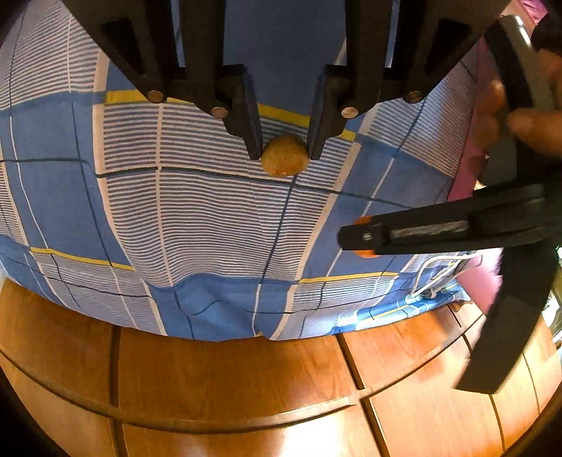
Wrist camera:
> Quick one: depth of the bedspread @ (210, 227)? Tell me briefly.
15.8 cm, roughly.
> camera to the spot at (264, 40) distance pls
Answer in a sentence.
The depth is 9.0 cm.
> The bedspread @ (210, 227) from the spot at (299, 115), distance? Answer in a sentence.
My estimate is 10.3 cm.
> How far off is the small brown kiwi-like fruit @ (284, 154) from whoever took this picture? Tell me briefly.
Roughly 10.9 cm.
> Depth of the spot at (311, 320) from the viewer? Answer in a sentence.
That's 27.7 cm.
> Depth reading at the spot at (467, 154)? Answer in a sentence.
That's 16.0 cm.
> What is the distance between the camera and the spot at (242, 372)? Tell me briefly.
25.1 cm or so.
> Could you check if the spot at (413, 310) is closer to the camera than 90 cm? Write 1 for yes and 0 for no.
1
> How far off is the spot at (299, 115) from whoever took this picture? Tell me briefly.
12.3 cm or so.
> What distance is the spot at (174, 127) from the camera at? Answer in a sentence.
That's 10.9 cm.
